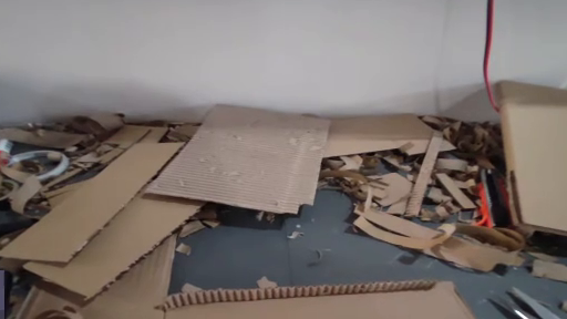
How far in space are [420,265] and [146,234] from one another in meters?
0.267

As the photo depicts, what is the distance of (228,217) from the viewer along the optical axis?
15.01 inches

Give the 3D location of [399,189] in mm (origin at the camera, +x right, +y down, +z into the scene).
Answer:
(141, 49, 429)

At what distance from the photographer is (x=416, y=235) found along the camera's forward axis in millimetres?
356

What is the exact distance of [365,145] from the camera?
0.508 m

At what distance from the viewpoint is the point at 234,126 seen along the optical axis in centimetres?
51.0

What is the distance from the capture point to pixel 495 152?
49.9cm

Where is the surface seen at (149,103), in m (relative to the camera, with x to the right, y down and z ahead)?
(-0.209, -0.113, 0.571)

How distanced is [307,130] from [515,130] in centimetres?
26.4

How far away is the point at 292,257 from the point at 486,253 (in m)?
0.183

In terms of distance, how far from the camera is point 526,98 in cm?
52.5

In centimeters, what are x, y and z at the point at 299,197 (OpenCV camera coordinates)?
(1.7, 5.6, 38.1)

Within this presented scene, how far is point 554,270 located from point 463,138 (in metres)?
0.301

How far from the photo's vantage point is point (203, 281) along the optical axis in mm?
302

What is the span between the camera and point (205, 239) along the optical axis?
35.2 cm

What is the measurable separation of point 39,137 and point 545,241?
673mm

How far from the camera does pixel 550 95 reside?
21.27 inches
